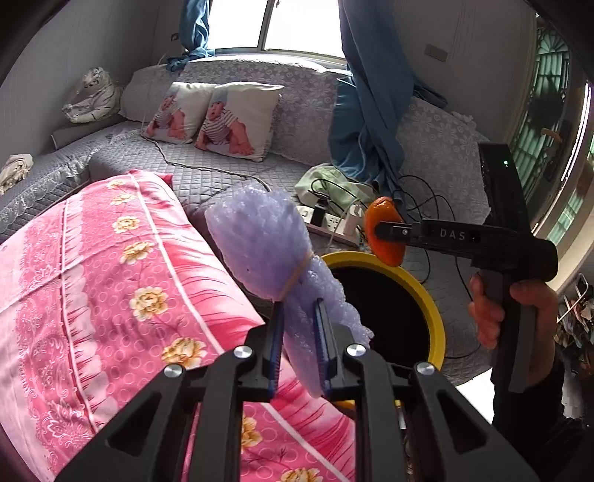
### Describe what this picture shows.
A black gripper holds a bundle of purplish bubble wrap in a room with a pink floral bedspread and a grey quilted sofa, while a hand at the right holds a black device marked DAS near an orange object.

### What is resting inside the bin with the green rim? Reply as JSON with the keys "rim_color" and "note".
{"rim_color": "yellow", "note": "The rim is yellow, not green, and the inside looks dark with nothing clearly visible in it."}

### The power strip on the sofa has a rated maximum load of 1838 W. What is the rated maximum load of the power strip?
1838 W

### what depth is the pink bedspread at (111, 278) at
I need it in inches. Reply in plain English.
Maybe 9.1 inches.

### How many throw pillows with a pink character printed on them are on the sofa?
Two pillows.

